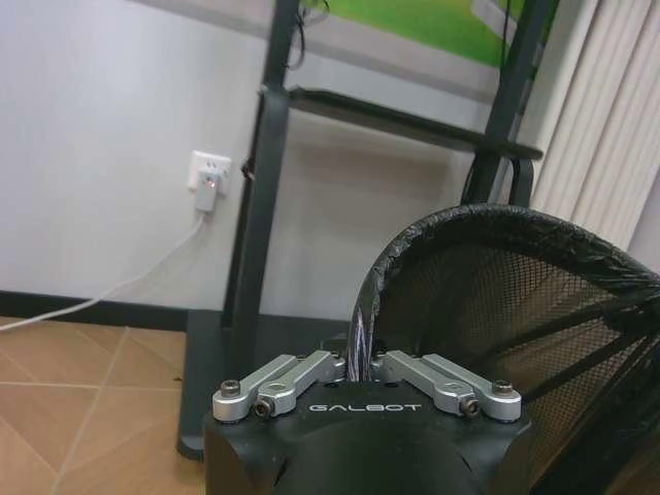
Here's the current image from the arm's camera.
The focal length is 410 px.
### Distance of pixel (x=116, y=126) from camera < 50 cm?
No

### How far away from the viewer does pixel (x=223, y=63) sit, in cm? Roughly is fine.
85 cm

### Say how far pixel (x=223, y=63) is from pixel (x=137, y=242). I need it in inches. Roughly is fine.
17 in

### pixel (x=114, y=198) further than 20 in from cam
Yes

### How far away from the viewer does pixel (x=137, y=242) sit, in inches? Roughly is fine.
36 in

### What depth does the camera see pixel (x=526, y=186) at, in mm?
828 mm

